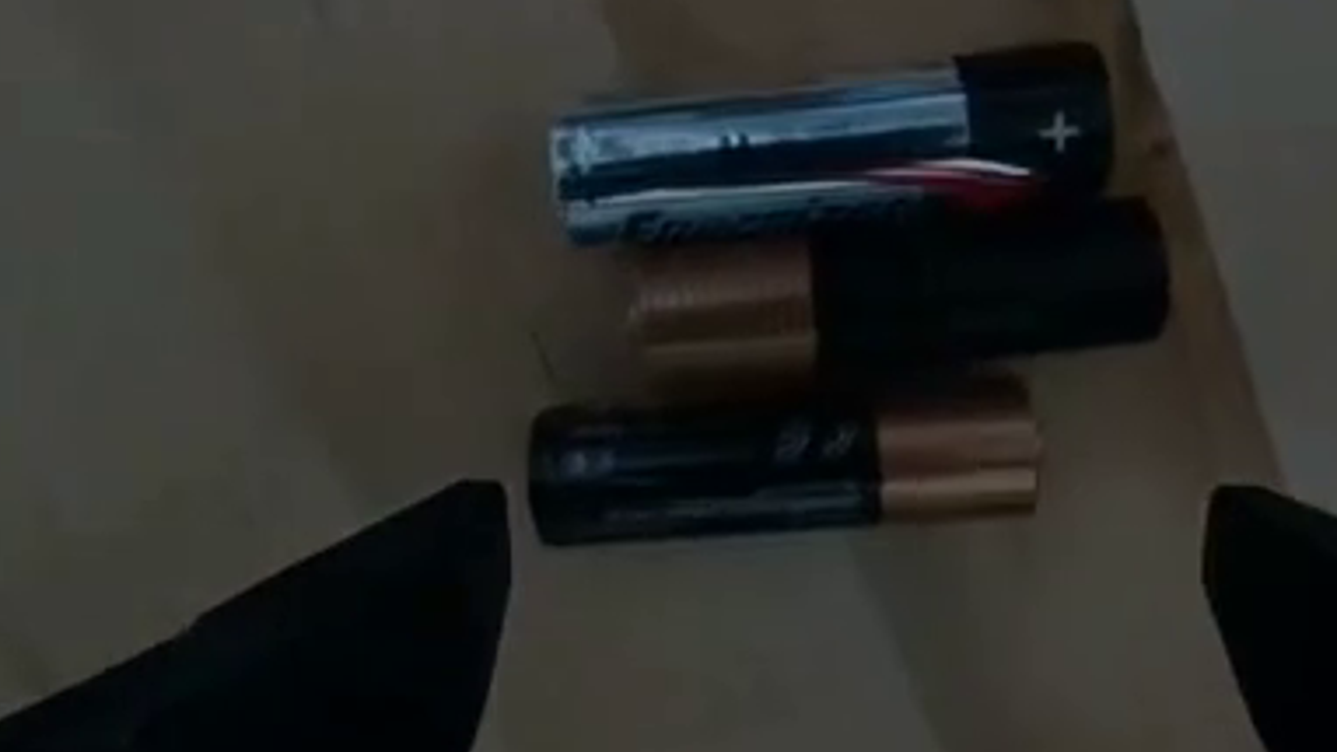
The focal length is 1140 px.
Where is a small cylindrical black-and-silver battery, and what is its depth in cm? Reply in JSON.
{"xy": [978, 131], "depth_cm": 9.7}
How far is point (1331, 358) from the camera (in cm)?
11.4
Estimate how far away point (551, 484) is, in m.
0.108
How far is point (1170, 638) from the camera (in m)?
0.123
